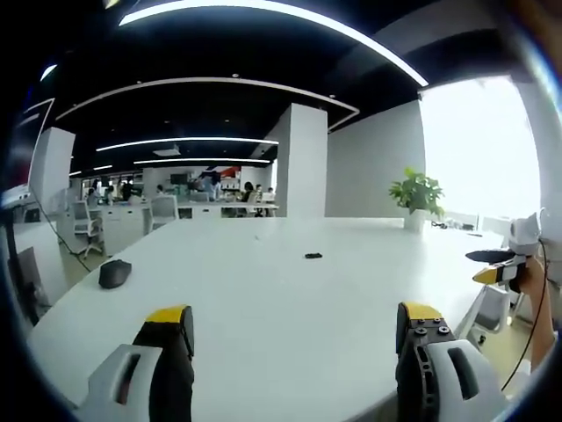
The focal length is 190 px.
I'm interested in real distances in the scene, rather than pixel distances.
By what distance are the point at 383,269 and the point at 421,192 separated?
2.519ft

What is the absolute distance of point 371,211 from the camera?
2.971m

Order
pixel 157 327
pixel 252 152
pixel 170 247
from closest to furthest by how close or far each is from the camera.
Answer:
1. pixel 157 327
2. pixel 170 247
3. pixel 252 152

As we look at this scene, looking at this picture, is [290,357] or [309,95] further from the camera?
[309,95]

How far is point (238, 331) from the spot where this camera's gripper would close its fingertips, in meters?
0.103

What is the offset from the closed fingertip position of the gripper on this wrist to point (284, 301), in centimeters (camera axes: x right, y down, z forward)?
(-0.5, 6.3, 12.3)

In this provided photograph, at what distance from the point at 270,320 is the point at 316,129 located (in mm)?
3511

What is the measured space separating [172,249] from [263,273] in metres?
0.263

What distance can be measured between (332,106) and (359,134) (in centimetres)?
74.4

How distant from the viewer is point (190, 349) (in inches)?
2.69

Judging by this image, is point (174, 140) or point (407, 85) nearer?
point (407, 85)

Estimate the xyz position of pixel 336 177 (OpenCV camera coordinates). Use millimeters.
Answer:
(1032, -952, 3867)

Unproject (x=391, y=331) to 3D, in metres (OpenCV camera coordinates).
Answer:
(0.121, 0.131, 0.167)

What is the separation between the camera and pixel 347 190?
11.699ft

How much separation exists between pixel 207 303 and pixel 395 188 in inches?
46.98

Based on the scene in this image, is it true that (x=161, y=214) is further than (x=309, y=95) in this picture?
No

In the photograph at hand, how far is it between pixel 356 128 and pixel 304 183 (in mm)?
1591

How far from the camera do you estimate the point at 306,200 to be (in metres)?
3.286

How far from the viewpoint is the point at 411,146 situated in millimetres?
2149

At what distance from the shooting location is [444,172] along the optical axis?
1.754 metres

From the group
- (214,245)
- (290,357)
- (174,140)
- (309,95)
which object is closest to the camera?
(290,357)

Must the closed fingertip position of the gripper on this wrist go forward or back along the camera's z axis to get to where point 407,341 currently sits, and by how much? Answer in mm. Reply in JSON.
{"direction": "back", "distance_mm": 63}

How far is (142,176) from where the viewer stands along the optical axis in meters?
4.485

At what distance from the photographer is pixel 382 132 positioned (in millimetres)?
2625

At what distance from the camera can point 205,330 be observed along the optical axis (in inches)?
6.55

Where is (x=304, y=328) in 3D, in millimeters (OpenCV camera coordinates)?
(17, 123, 188)

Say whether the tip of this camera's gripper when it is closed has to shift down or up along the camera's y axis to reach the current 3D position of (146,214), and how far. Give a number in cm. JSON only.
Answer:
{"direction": "up", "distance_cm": 13.5}
